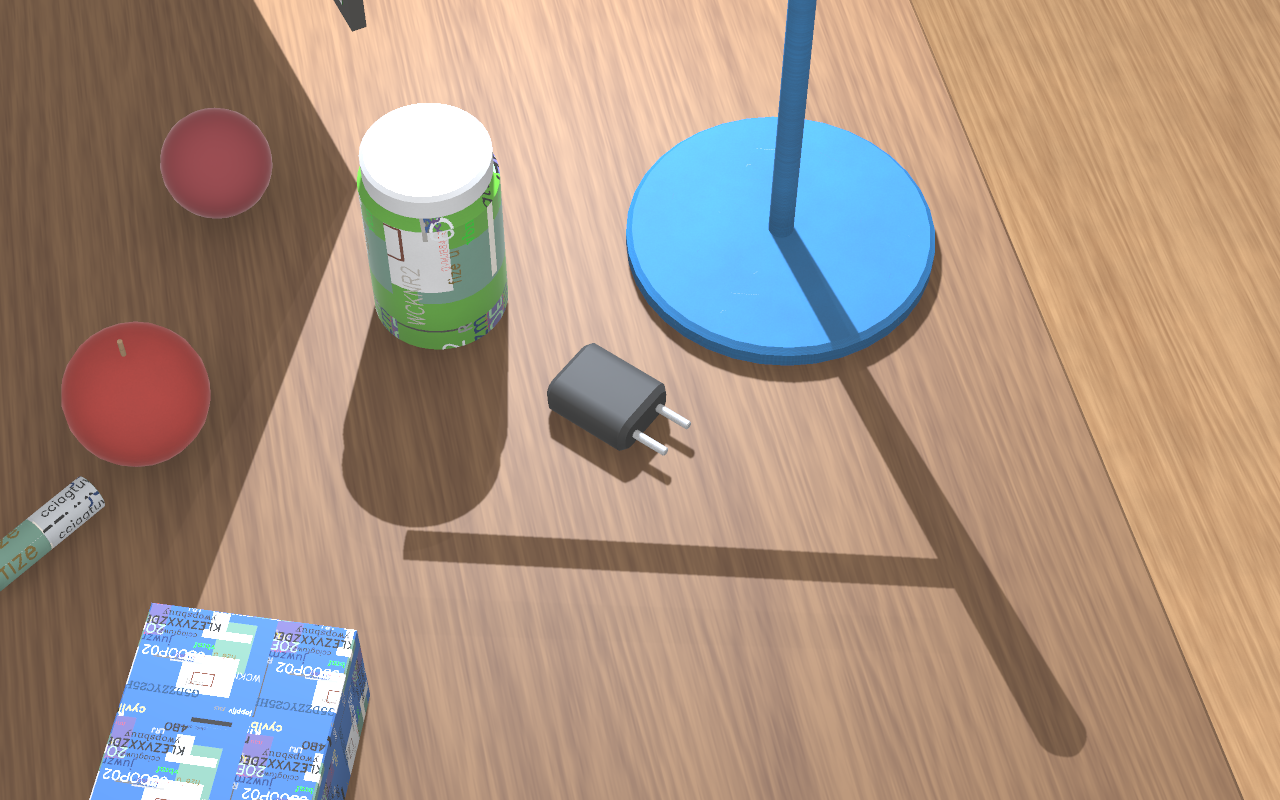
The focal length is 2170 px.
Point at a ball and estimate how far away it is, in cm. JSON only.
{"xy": [216, 163], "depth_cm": 108.9}
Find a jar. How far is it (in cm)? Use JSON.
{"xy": [433, 225], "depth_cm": 100.2}
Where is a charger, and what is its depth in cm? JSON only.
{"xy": [610, 398], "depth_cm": 104.1}
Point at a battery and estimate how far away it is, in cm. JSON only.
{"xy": [47, 528], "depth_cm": 100.3}
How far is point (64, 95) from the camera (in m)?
1.18
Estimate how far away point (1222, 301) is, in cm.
208.8
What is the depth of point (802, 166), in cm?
113.7
